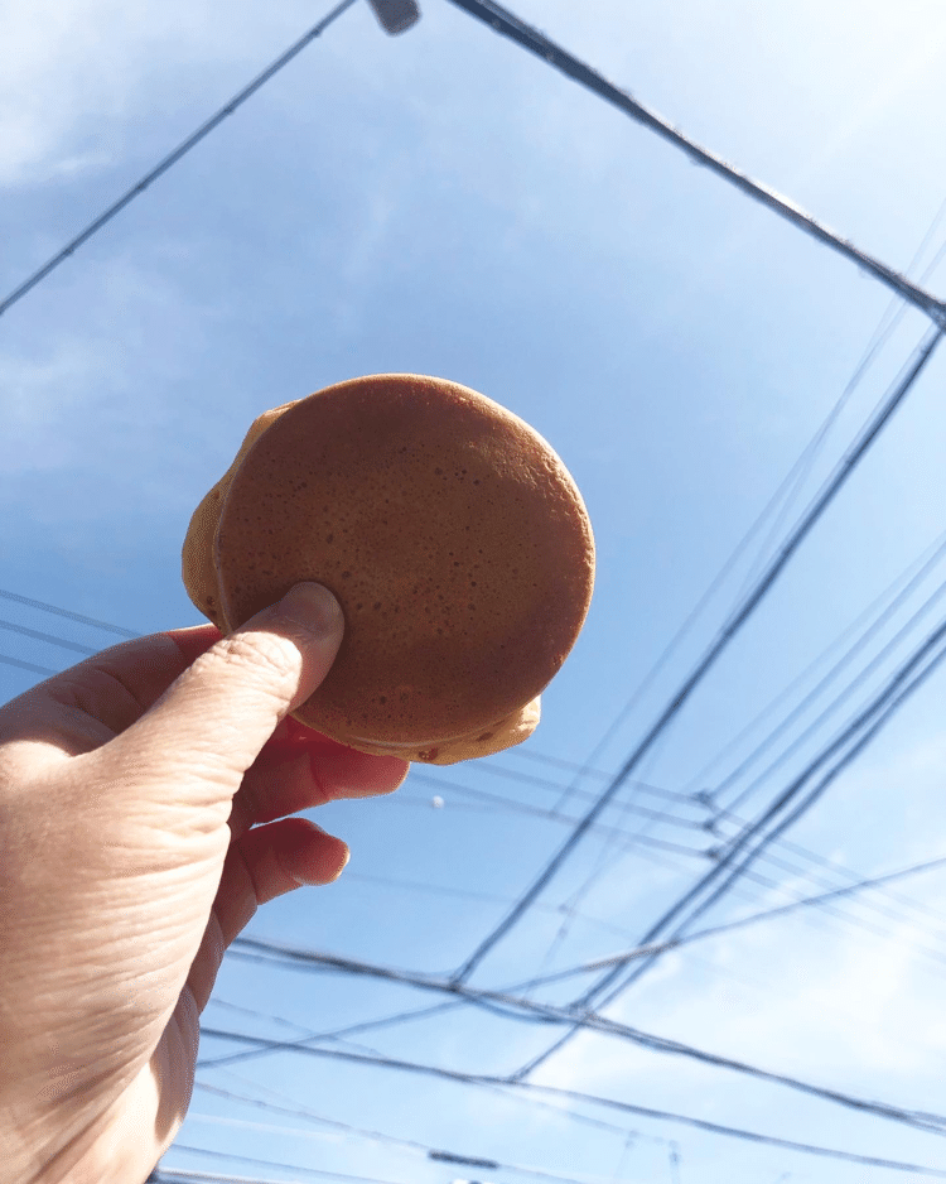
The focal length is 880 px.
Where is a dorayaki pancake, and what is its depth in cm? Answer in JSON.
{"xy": [408, 557], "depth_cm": 18.5}
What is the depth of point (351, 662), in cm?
18.5
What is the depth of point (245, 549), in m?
0.184
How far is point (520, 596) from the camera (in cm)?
19.0
